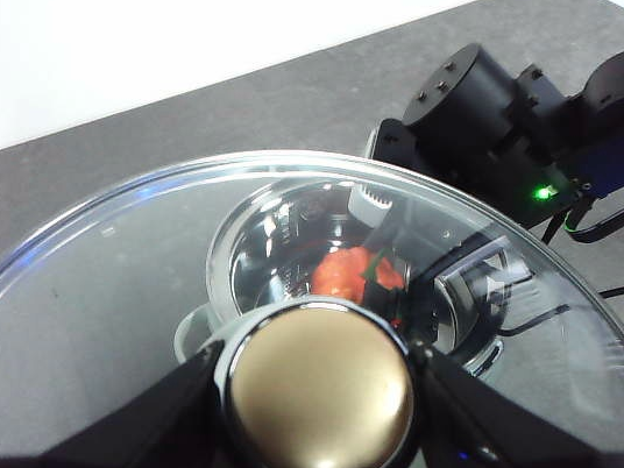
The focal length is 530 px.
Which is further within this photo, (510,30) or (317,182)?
(510,30)

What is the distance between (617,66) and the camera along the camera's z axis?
30.1 cm

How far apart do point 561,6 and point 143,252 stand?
1067mm

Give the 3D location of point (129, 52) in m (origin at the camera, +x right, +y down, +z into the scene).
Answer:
(-0.257, -0.256, 0.761)

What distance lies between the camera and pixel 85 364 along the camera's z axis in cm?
18.3

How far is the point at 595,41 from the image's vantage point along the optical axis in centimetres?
91.3

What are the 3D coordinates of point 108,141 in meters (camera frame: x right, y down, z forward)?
(-0.294, -0.134, 0.775)

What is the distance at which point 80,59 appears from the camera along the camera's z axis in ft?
2.39

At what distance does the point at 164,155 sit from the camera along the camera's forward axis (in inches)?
29.46

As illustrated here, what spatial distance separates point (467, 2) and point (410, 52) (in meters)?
0.23

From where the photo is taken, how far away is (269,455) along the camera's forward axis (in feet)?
0.32

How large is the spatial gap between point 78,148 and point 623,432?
758mm

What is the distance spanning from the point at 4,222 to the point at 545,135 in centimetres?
62.7

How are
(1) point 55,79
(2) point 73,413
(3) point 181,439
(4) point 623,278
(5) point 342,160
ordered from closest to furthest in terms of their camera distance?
(3) point 181,439 → (2) point 73,413 → (5) point 342,160 → (4) point 623,278 → (1) point 55,79

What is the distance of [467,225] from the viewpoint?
0.20 m

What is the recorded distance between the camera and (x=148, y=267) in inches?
7.61

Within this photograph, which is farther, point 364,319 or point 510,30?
point 510,30

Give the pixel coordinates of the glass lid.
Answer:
(111, 307)
